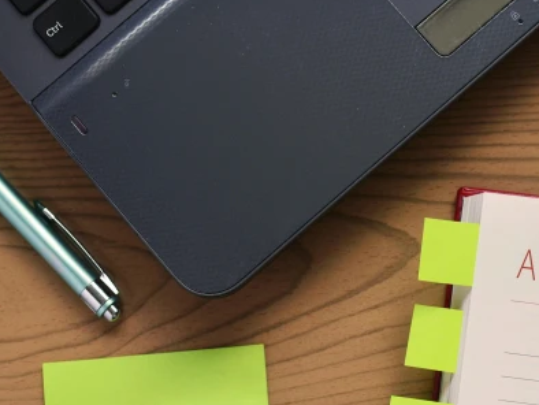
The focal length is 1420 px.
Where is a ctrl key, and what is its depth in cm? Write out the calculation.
Position in the image: (66, 23)
Edges: (44, 41), (86, 4)
Apparent span = √((86 − 44)² + (41 − 4)²) = 56 px
Real span ≈ 1.9 cm
Distance from the camera = focal length × real span ÷ apparent span = 1420 × 1.9 ÷ 56 = 48.2 cm
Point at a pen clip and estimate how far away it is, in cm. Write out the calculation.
Position in the image: (75, 245)
Edges: (36, 200), (118, 294)
Apparent span = √((118 − 36)² + (294 − 200)²) = 125 px
Real span ≈ 4.5 cm
Distance from the camera = focal length × real span ÷ apparent span = 1420 × 4.5 ÷ 125 = 51.1 cm
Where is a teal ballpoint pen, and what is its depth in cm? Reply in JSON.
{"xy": [0, 190], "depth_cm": 50.5}
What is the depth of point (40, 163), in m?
0.517
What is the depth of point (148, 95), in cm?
48.1
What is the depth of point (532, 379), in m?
0.510
